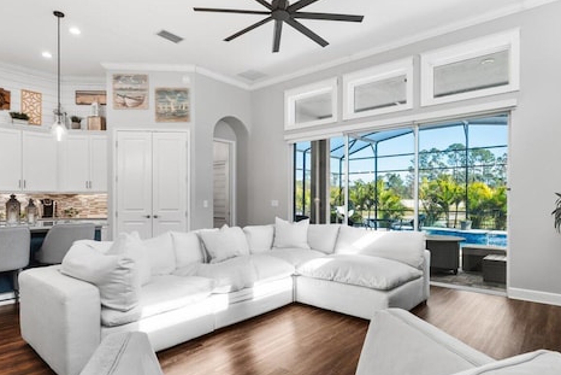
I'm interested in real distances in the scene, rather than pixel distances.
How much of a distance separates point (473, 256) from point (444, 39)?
319 cm

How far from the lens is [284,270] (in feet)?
12.1

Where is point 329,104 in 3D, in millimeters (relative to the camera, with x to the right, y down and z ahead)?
(864, -1450, 6133)

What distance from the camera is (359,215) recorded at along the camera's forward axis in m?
5.71

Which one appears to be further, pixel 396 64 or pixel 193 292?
pixel 396 64

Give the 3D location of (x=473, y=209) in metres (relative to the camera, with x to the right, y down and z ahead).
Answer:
(2.86, 0.33, 5.04)

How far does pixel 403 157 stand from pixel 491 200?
1.34 m

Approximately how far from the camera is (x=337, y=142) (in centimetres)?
598

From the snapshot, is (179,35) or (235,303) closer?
(235,303)

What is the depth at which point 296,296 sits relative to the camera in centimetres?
381

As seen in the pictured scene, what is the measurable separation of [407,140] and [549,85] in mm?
1750

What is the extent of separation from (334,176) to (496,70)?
9.01 ft

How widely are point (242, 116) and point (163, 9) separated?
9.17ft

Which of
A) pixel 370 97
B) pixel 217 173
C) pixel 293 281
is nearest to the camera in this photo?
pixel 293 281

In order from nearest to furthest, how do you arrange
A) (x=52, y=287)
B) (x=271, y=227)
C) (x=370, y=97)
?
(x=52, y=287)
(x=271, y=227)
(x=370, y=97)

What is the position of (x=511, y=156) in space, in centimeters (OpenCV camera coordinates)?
(278, -37, 414)

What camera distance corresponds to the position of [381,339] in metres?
1.06

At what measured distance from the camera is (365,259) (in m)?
3.65

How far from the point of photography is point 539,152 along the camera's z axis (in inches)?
155

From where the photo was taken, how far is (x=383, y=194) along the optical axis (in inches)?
216

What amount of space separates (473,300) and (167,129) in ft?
17.0

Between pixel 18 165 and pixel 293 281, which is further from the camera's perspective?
pixel 18 165

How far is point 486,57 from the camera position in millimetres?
4477
